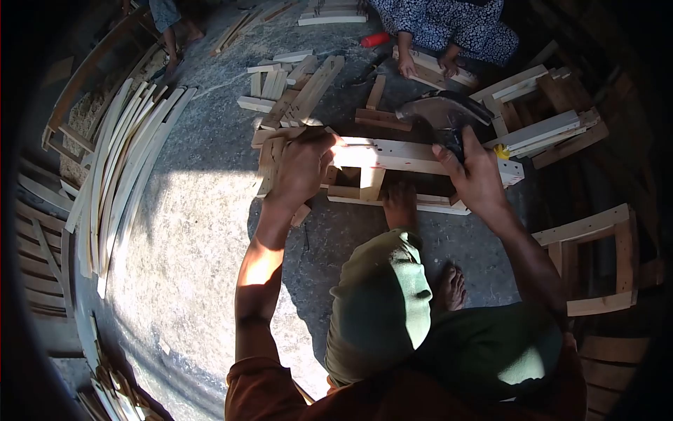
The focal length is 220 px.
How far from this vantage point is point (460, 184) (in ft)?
0.797

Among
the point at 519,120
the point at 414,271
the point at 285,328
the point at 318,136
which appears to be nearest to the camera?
the point at 414,271

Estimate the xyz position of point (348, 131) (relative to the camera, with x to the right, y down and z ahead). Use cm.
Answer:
(0.9, -28.0, 71.8)

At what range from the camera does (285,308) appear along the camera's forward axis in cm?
56.9

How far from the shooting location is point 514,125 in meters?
0.634

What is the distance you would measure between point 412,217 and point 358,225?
165 millimetres

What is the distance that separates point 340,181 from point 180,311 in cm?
77.5

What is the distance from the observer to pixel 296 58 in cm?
86.7

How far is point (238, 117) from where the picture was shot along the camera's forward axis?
79.5cm

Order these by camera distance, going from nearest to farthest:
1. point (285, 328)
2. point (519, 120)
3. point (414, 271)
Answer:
point (414, 271) → point (285, 328) → point (519, 120)

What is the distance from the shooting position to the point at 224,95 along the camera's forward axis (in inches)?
33.70

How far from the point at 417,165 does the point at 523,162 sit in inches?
28.69

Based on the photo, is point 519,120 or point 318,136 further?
point 519,120

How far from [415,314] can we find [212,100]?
1231mm

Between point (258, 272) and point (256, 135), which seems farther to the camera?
point (256, 135)

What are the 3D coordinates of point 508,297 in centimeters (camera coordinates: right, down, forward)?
(54.7, 29.1, 53.2)

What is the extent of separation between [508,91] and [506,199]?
0.761m

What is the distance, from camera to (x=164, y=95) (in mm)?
892

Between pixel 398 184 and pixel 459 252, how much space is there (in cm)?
28.5

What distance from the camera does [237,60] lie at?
3.177 feet

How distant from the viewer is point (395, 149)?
359 millimetres

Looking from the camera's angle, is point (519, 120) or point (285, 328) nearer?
point (285, 328)

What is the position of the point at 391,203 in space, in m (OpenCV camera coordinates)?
(0.123, -0.020, 0.570)
